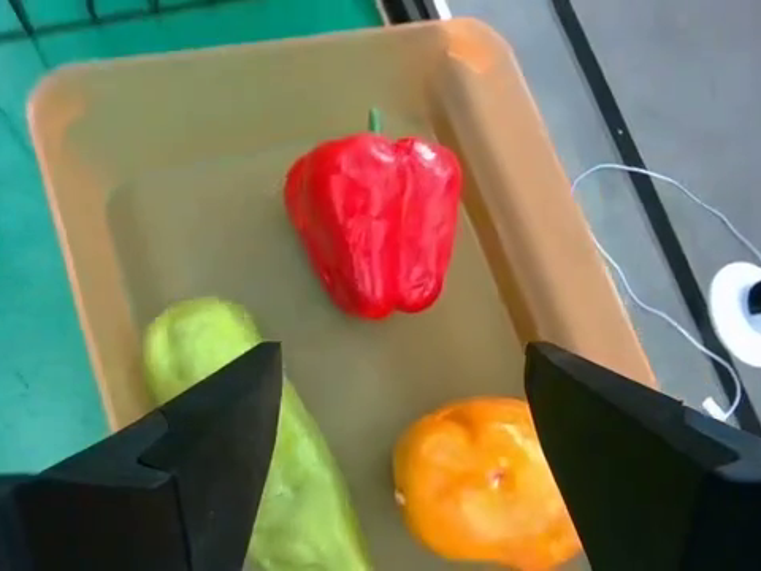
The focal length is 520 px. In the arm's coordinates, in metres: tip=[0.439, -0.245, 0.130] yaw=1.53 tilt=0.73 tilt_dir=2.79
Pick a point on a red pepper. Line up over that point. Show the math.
Red pepper: at (374, 222)
Spot straight below the gripper: (316, 415)
Offset right in the picture ~ 0.008 m
Offset up in the picture ~ 0.065 m
Picture right, in the arm's axes = (cos(yaw), sin(yaw)) = (cos(1.53), sin(1.53)) = (0.041, 0.999)
Picture up, in the arm's axes = (-sin(yaw), cos(yaw)) = (-0.999, 0.041)
Move = offset right * picture right + offset up * picture up = 0.008 * (0.041, 0.999) + 0.065 * (-0.999, 0.041) = (-0.065, 0.011) m
New position = tip + move = (0.439, -0.245) + (-0.065, 0.011) = (0.374, -0.234) m
Length of the move = sqrt((-0.065)**2 + 0.011**2) = 0.066 m
Lined up to begin with (within 0.02 m)? 0.066 >= 0.02, so no
